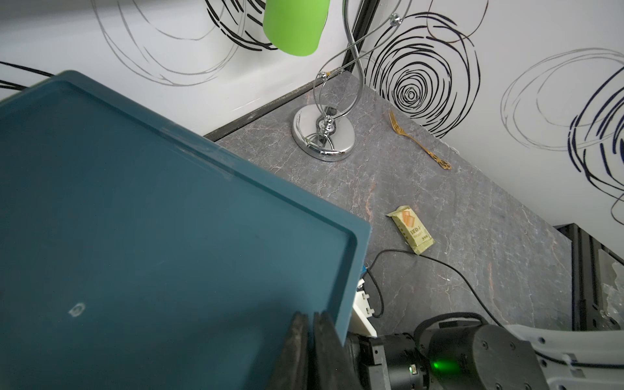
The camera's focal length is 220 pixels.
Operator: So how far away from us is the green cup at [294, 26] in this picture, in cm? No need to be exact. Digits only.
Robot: 28
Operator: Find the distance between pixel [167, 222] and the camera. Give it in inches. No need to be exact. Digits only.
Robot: 4
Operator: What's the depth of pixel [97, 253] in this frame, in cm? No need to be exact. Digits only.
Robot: 10
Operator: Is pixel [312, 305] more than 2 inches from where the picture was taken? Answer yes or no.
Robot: Yes
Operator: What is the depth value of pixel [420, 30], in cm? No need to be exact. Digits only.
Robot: 55
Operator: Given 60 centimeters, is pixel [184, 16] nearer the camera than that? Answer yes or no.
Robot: Yes
